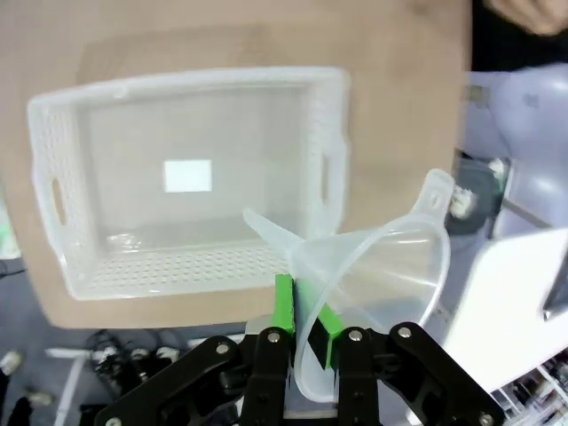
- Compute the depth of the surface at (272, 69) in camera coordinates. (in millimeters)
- That's 245 mm.
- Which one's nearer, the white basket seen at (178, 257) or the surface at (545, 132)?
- Closer: the white basket seen at (178, 257)
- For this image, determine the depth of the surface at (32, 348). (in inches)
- Its depth is about 53.3 in.
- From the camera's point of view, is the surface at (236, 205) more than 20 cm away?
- Yes.
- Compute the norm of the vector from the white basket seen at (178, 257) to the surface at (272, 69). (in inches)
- They're about 9.3 in apart.
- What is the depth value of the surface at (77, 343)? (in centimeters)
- Its depth is about 139.3 cm.
